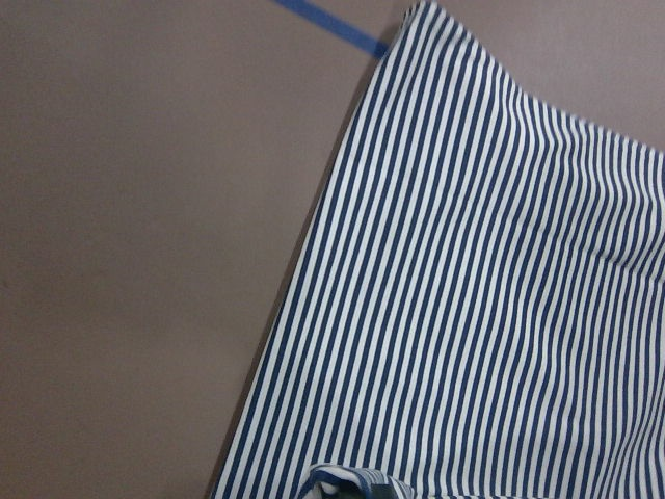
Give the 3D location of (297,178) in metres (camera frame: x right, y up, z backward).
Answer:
(-0.020, 0.041, -0.268)

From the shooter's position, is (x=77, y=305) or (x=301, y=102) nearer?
(x=77, y=305)

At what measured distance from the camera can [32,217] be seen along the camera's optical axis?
0.24 metres

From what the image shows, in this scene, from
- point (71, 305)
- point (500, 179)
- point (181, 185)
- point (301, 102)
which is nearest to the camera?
point (71, 305)

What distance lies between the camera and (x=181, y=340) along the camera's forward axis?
24.0 cm

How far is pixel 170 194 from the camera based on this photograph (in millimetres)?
251

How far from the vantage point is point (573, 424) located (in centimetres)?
28.8

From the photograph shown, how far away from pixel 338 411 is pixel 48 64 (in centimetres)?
23.4

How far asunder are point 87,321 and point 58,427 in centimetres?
4.9

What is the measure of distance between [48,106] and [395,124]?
0.18 metres

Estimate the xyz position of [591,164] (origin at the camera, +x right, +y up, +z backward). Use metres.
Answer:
(0.166, 0.056, -0.311)

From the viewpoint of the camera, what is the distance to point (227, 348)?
24.4cm

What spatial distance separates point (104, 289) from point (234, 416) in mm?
89

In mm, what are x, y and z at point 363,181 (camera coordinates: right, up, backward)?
(17, 40, -273)

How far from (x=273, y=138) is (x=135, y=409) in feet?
0.51

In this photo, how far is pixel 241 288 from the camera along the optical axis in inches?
9.89

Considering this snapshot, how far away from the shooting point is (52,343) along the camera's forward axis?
0.748 ft

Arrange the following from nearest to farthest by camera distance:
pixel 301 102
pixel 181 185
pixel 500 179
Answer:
pixel 181 185 → pixel 301 102 → pixel 500 179

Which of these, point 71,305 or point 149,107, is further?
point 149,107

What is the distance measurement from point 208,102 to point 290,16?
2.89 inches

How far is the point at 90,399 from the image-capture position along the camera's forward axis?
227mm

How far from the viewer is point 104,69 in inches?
10.04
